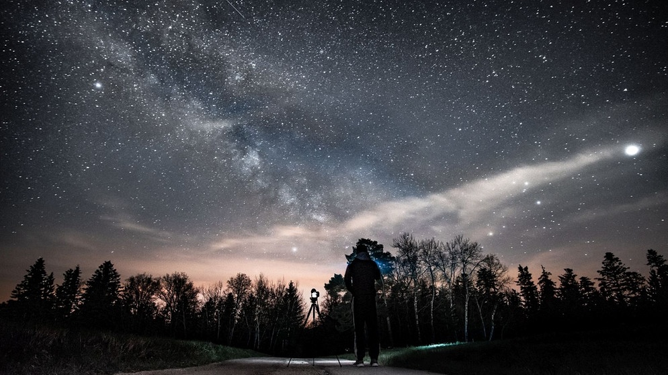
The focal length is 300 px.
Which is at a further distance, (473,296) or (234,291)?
(234,291)

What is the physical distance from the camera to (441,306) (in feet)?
124

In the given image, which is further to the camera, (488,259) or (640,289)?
(640,289)

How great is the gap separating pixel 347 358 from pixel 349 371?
13.1 meters

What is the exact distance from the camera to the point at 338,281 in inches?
1758

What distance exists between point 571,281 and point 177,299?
288 feet

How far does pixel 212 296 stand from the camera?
62219mm

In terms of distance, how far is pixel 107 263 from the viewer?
68.1 meters

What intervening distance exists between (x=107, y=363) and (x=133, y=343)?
261cm

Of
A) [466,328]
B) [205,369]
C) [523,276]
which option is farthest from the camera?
[523,276]

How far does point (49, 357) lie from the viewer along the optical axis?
16.2ft

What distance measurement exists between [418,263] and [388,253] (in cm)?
369

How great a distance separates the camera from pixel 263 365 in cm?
795

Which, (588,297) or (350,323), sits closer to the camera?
(350,323)

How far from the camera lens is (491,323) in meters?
41.2

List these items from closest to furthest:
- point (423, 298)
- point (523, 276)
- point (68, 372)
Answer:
point (68, 372)
point (423, 298)
point (523, 276)

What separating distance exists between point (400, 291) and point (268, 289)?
1437 inches

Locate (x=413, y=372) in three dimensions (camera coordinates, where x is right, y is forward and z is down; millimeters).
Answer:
(1352, 5012, 3144)

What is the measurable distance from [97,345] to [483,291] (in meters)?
51.6

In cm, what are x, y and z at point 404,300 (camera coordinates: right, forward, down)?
(830, 3456, 1318)

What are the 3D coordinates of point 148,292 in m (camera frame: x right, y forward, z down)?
(-36.05, 57.47, 20.48)

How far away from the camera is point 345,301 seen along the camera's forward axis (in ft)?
120

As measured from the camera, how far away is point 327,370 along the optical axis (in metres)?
5.18
